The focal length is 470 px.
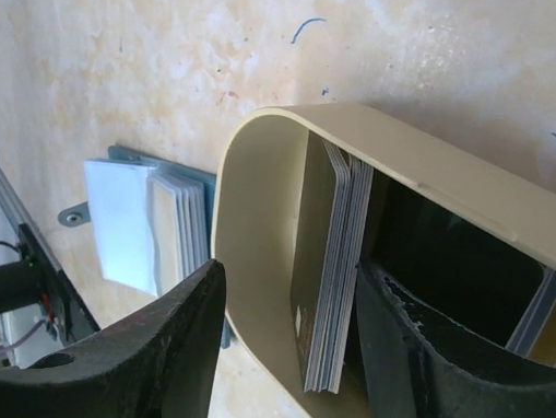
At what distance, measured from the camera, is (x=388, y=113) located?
166 millimetres

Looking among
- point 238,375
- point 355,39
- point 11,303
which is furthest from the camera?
point 11,303

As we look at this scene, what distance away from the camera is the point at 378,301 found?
11.0 cm

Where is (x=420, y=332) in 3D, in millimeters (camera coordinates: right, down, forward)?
(27, 23, 87)

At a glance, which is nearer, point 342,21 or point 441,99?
point 441,99

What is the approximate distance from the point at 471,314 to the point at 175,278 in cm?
18.9

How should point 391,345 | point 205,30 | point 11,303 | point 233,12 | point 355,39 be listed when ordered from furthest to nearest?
point 11,303 → point 205,30 → point 233,12 → point 355,39 → point 391,345

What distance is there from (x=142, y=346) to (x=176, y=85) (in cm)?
22.4

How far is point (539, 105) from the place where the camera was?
12.6 centimetres

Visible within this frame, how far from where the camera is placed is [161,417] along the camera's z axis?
0.079 meters

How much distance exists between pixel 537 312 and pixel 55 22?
45.2cm

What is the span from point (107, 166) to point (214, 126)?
119 mm

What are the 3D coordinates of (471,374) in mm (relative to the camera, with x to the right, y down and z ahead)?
(26, 22, 62)

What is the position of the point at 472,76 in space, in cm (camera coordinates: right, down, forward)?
(5.9, -4.0, 13.9)

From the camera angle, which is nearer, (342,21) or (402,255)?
(402,255)

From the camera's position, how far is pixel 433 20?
0.476ft

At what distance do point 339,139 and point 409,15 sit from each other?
0.057m

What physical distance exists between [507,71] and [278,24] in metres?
0.104

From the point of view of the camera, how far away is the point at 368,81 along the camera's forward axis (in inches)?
6.69

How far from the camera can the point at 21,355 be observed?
0.848 m

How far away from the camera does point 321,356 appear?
0.526ft

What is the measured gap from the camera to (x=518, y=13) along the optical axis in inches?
4.93

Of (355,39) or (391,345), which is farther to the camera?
(355,39)
